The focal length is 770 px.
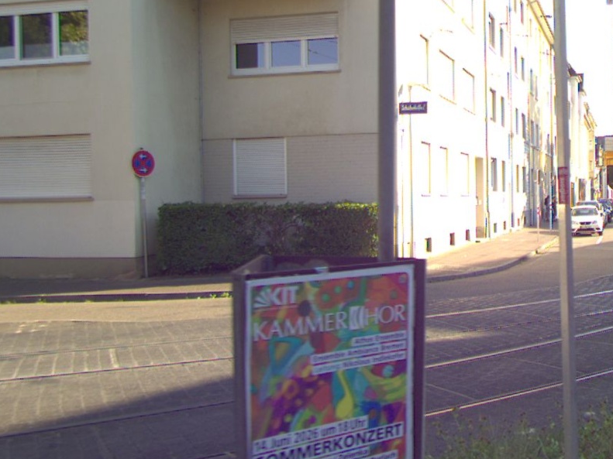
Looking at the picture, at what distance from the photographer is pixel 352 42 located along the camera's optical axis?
19.0 metres

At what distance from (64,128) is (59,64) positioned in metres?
1.39

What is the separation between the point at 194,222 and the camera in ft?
59.9

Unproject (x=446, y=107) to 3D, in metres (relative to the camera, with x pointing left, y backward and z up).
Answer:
(-4.48, -24.14, 3.74)

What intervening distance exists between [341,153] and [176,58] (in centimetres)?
461

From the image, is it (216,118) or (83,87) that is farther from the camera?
(216,118)

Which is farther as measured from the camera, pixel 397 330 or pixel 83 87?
pixel 83 87

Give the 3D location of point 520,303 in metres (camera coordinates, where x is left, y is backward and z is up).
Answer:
(-3.49, -12.24, -1.19)

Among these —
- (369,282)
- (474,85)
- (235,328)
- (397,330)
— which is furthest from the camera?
(474,85)

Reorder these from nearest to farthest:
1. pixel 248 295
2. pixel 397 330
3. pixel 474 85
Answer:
pixel 397 330 → pixel 248 295 → pixel 474 85

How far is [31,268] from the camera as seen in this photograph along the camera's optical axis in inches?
765

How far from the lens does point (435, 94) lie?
22685 millimetres

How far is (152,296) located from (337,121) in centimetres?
613

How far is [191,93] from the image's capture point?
2037 centimetres

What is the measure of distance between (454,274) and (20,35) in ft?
37.6

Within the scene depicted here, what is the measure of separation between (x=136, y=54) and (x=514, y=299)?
1046cm

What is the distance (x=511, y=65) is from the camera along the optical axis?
37728 mm

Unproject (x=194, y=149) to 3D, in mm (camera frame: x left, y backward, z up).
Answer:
(2751, -20595, 1981)

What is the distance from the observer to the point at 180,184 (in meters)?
20.0

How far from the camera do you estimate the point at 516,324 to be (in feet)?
33.4

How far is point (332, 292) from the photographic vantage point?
50.4 ft

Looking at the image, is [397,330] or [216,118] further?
[216,118]

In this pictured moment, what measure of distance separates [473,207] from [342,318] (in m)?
17.6
